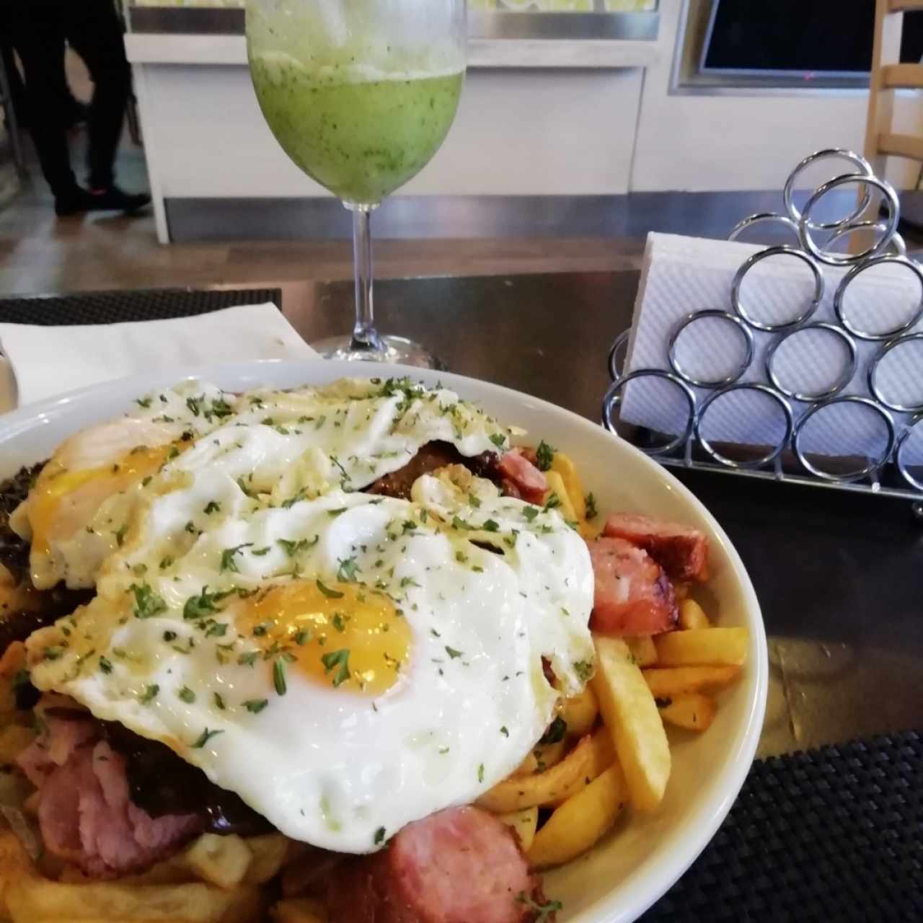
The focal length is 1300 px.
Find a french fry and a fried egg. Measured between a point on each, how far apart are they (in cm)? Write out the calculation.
French fry: pixel (632, 722), depth ≈ 30.8 cm
Fried egg: pixel (332, 612), depth ≈ 29.8 cm
Gap in the image plane ≈ 7.5 cm
Depth gap = 30.8 - 29.8 = 1.0 cm
Straight-line distance = sqrt(gap in the image plane^2 + depth gap^2) = sqrt(7.5^2 + 1.0^2) = 7.6 cm
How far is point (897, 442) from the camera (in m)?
0.400
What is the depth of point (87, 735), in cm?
29.2
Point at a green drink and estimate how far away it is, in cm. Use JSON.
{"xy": [355, 122], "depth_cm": 46.5}
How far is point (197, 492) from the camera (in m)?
0.326
